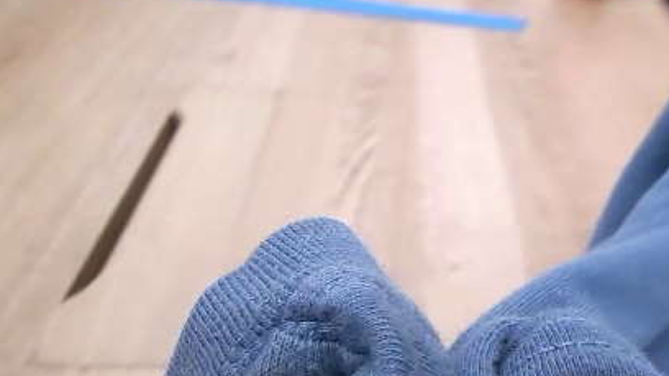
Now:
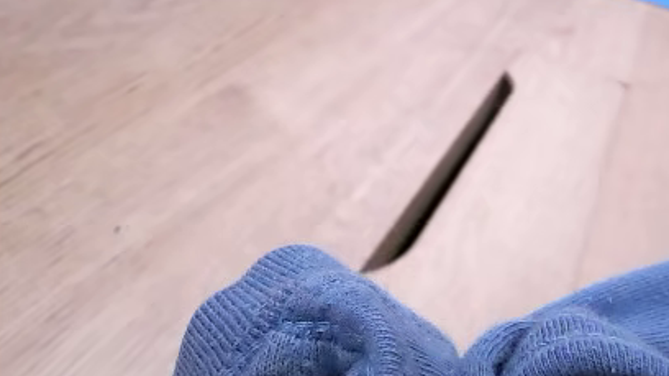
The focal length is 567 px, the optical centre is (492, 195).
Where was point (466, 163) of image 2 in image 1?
[142, 195]
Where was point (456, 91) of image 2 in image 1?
[129, 139]
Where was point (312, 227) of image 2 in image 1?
[22, 278]
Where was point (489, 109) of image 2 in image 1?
[160, 145]
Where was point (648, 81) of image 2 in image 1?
[297, 85]
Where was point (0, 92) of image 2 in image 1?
out of view
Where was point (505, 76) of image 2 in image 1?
[173, 113]
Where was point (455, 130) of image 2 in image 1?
[130, 172]
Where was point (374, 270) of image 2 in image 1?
[74, 294]
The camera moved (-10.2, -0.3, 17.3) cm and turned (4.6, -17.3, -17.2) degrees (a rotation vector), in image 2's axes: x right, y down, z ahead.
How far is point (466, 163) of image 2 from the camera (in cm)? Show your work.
In image 1: (142, 195)
Lens distortion: small
With the camera's turn undone = (142, 195) rotated by (-4.6, 17.3, 17.2) degrees = (352, 170)
Parallax in x = 352 - 466 = -114 px
Pixels from centre = 352 - 492 = -140 px
Depth = (focal length * move right - pixels from centre * move ahead) / parallax = (567 * (-10.2) - (-140) * 17.3) / (-114) = (-5783.4 - (-2422)) / (-114) = -3361.4 / (-114) = 29.5 cm
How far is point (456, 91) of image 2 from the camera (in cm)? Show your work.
In image 1: (129, 139)
Lens distortion: small
With the camera's turn undone = (129, 139) rotated by (-4.6, 17.3, 17.2) degrees = (358, 121)
Parallax in x = 358 - 456 = -98 px
Pixels from centre = 358 - 492 = -134 px
Depth = (focal length * move right - pixels from centre * move ahead) / parallax = (567 * (-10.2) - (-134) * 17.3) / (-98) = (-5783.4 - (-2318.2)) / (-98) = -3465.2 / (-98) = 35.4 cm
